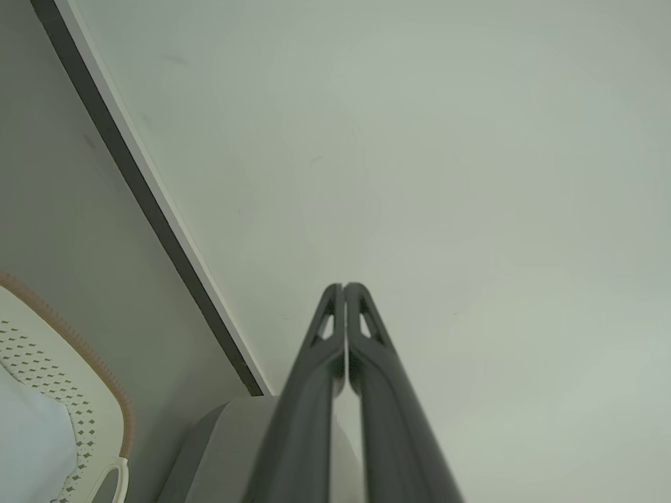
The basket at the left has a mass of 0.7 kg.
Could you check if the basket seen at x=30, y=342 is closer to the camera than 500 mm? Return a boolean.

True

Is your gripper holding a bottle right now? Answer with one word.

No

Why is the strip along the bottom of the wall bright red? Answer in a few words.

It's dark grey, not red.

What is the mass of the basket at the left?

The basket at the left has a mass of 0.7 kg.

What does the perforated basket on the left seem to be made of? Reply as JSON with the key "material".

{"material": "plastic"}

